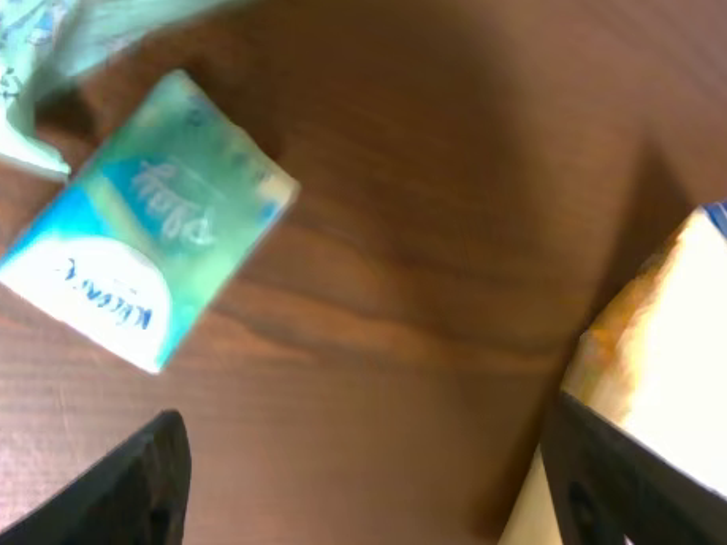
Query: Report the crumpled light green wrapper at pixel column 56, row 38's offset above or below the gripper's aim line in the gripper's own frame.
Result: up by 68 millimetres
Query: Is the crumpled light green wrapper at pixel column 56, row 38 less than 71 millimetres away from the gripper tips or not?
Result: no
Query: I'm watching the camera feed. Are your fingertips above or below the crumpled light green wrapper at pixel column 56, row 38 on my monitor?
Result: below
